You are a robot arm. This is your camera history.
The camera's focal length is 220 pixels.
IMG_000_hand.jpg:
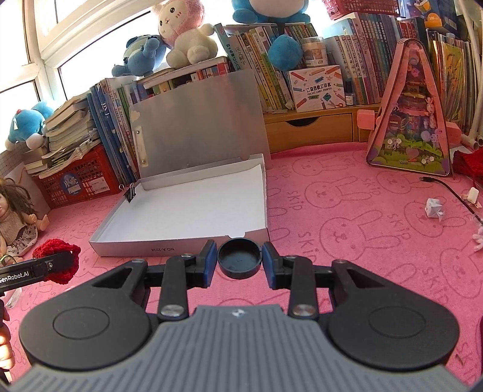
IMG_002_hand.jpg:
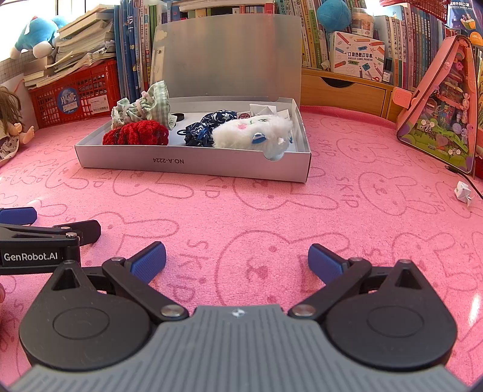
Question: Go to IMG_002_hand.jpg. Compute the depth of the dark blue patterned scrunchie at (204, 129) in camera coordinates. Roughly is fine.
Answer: About 262 mm from the camera.

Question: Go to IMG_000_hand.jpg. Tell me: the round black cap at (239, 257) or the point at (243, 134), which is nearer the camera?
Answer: Going with the round black cap at (239, 257).

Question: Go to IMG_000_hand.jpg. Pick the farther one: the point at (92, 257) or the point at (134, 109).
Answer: That would be the point at (134, 109).

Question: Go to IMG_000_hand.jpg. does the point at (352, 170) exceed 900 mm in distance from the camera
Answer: no

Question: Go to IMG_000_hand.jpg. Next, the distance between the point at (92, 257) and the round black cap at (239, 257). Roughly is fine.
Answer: Straight line: 341 mm.

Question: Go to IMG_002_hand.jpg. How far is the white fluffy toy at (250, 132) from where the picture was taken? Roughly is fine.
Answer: About 216 mm from the camera.

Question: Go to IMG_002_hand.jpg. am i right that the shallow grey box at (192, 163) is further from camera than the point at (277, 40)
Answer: no

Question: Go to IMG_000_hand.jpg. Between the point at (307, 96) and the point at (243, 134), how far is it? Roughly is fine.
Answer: Looks like 167 mm.

